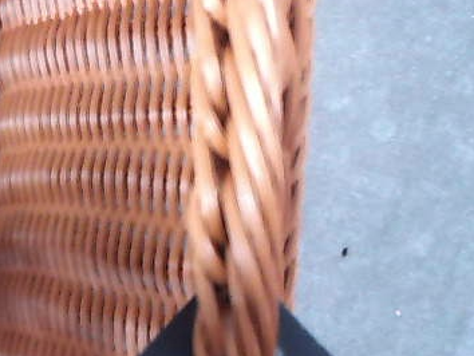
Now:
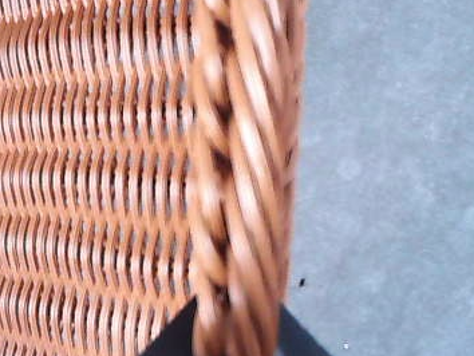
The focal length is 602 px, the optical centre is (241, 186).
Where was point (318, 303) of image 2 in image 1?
[363, 271]
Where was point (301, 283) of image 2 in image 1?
[344, 252]
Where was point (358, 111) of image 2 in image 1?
[387, 69]
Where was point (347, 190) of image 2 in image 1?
[383, 153]
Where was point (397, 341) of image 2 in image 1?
[450, 304]
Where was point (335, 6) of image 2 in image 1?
out of view
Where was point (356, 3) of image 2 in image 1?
out of view
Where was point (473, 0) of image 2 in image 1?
out of view
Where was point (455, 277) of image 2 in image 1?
out of view
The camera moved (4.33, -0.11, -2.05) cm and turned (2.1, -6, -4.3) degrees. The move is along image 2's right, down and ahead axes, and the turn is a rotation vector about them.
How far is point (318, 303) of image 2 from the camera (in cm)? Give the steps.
In image 1: (363, 271)
Lens distortion: small
With the camera's turn undone = (363, 271) rotated by (-2.1, 6, 4.3) degrees = (423, 308)
Parallax in x = 423 - 318 = 105 px
Pixels from centre = 423 - 241 = 182 px
Depth = (focal length * move right - pixels from centre * move ahead) / parallax = (602 * 4.33 - 182 * (-2.05)) / 105 = (2606.66 - (-373.1)) / 105 = 2979.76 / 105 = 28.4 cm
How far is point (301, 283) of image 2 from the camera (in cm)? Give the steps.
In image 1: (344, 252)
Lens distortion: small
With the camera's turn undone = (344, 252) rotated by (-2.1, 6, 4.3) degrees = (405, 286)
Parallax in x = 405 - 301 = 104 px
Pixels from centre = 405 - 241 = 164 px
Depth = (focal length * move right - pixels from centre * move ahead) / parallax = (602 * 4.33 - 164 * (-2.05)) / 104 = (2606.66 - (-336.2)) / 104 = 2942.86 / 104 = 28.3 cm
